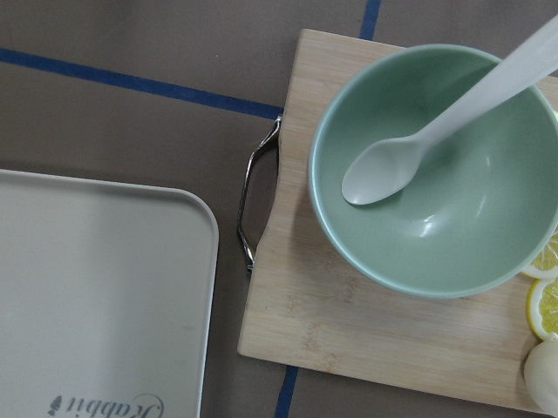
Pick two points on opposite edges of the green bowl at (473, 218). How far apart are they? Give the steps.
Real size ≈ 13.4 cm
Opposite edges: (433, 45), (433, 297)
Size in pixels = 297 - 45 = 252 px
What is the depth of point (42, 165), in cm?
30.4
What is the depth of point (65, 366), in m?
0.307
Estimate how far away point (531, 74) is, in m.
0.203
